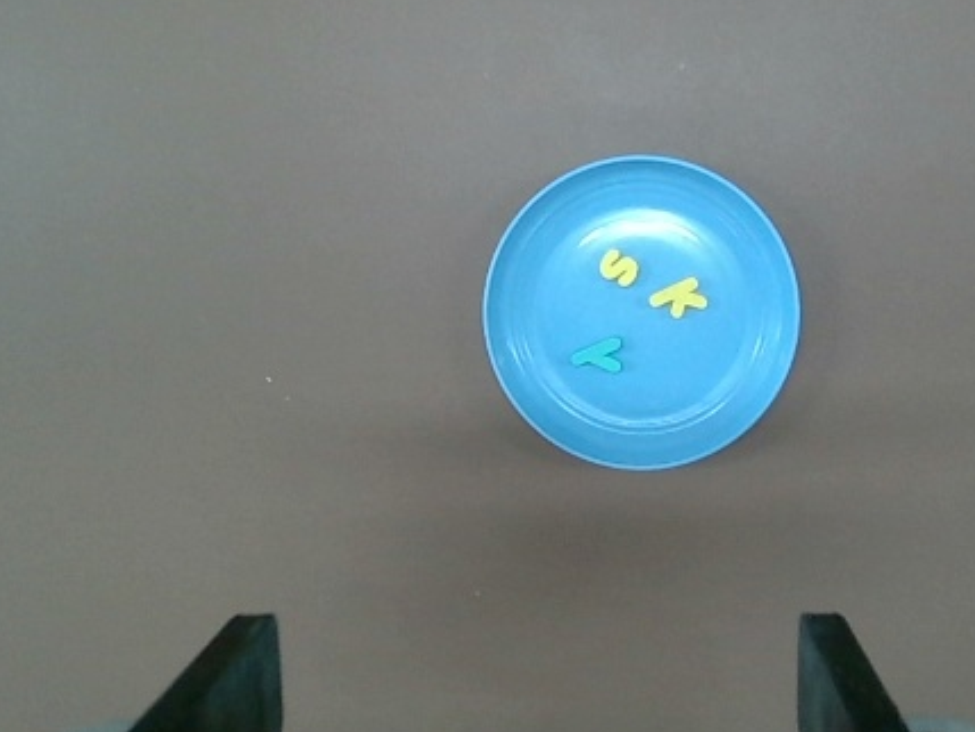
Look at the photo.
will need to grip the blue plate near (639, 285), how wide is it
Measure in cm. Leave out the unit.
19.7
